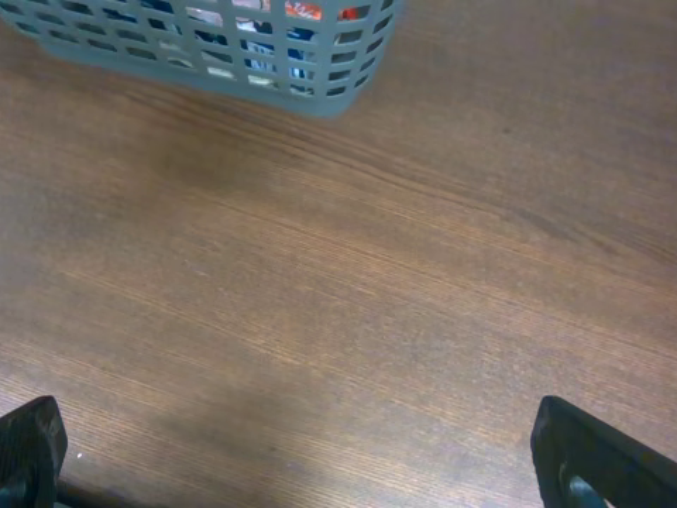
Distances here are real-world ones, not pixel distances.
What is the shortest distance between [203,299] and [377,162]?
0.651 feet

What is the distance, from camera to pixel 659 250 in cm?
42.6

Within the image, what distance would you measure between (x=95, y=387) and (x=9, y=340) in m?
0.08

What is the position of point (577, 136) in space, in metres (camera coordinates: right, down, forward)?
(0.228, -0.113, 0.455)

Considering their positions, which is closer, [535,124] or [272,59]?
[272,59]

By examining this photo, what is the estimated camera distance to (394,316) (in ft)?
1.26

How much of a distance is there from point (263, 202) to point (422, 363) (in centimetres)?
19.2

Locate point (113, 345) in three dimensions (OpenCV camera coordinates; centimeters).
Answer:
(-18.1, 7.3, 35.4)

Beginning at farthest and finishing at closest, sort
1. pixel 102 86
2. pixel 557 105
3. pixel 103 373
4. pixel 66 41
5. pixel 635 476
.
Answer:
1. pixel 557 105
2. pixel 102 86
3. pixel 66 41
4. pixel 103 373
5. pixel 635 476

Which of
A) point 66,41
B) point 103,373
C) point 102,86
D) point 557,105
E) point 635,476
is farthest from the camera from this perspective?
point 557,105

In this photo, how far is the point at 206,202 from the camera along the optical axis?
39.9 cm

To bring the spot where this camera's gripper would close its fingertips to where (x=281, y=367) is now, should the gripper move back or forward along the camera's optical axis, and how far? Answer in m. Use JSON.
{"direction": "forward", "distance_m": 0.268}

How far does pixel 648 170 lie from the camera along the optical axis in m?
0.45

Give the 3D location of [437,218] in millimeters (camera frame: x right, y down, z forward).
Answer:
(87, -32, 415)

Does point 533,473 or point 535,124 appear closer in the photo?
point 533,473

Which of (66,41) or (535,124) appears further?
(535,124)

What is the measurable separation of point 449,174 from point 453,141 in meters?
0.04

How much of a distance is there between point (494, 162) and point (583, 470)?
1.277 ft

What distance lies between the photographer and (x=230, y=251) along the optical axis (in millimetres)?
387

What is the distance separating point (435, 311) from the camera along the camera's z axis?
389 millimetres

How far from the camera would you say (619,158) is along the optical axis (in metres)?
0.45

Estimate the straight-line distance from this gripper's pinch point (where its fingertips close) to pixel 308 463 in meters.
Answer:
0.28

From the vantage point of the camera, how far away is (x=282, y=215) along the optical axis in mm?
402

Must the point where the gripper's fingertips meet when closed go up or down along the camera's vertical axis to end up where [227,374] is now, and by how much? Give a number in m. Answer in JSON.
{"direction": "down", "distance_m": 0.061}

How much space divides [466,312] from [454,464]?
11.8cm

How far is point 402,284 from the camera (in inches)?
15.48

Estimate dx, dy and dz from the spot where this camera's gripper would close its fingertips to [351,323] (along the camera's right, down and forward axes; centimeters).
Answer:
(1.8, 2.3, 28.4)
